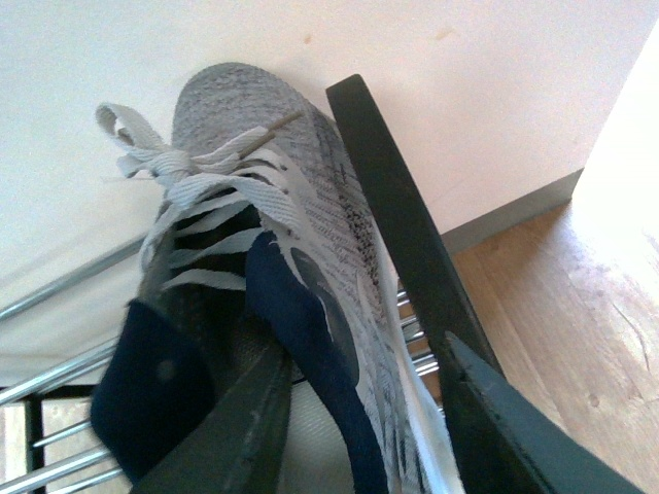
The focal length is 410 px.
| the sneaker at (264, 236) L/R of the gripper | left |
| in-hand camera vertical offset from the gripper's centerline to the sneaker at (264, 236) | up 0.02 metres |
